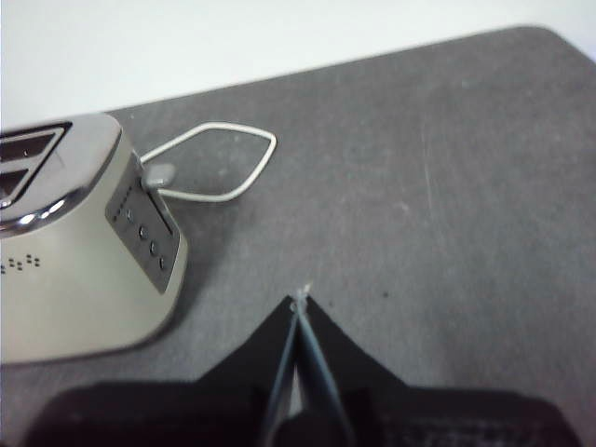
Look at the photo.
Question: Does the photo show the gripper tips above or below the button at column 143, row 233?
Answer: below

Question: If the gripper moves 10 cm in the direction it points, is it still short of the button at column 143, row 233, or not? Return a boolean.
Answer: true

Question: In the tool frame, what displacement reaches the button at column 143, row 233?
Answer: left 14.0 cm, down 6.9 cm, forward 22.2 cm

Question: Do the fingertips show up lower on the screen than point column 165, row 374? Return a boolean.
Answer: false

